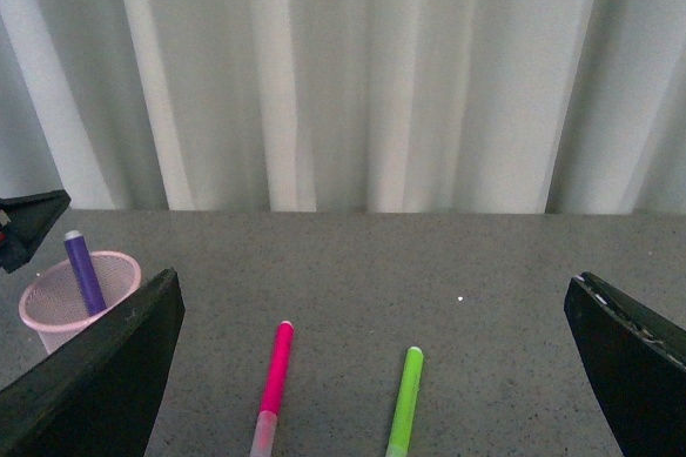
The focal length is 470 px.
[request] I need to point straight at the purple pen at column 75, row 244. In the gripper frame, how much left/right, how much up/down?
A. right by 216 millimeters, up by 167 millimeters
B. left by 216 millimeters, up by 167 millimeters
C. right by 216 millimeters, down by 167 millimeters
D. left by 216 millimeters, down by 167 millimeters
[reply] D.
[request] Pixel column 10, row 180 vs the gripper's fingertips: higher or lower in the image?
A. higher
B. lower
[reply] A.
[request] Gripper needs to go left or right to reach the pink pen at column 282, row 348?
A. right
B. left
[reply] B.
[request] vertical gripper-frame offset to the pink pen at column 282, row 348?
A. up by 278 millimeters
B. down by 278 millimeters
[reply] B.
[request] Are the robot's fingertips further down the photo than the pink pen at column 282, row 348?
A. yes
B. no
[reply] B.
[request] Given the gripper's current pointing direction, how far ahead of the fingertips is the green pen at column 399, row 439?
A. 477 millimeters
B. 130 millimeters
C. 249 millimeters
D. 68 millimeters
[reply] B.
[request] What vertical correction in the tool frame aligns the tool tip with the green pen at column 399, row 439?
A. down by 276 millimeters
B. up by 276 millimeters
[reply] A.
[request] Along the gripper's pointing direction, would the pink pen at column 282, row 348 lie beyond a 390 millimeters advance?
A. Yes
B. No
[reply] B.
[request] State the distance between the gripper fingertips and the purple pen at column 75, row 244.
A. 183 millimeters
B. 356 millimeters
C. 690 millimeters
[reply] B.
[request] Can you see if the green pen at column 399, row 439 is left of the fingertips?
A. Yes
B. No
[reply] B.
